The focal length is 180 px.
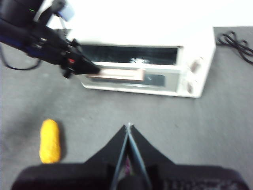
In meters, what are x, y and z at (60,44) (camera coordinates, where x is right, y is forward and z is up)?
(-0.143, 0.369, 0.103)

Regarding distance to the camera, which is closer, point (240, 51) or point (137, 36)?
point (137, 36)

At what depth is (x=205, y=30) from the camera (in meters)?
0.41

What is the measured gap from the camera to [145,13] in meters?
0.49

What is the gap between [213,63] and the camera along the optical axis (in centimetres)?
63.1

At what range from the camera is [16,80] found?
2.179ft

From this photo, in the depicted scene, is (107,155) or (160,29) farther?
(160,29)

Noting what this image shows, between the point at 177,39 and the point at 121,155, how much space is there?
364 millimetres

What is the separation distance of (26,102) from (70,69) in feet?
0.92

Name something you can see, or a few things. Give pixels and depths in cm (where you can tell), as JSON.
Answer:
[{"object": "oven", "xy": [198, 59], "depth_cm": 40.8}, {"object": "black cable", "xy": [233, 41]}]

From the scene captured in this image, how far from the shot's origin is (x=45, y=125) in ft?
1.58

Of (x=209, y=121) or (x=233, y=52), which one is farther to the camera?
(x=233, y=52)

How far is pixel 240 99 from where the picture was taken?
52.3 cm

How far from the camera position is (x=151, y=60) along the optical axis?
0.47 meters

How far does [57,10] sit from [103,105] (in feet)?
0.97

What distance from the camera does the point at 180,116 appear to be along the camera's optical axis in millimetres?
504

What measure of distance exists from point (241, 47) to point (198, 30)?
346 millimetres

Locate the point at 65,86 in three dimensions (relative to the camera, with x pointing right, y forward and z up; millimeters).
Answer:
(-223, 624, 29)
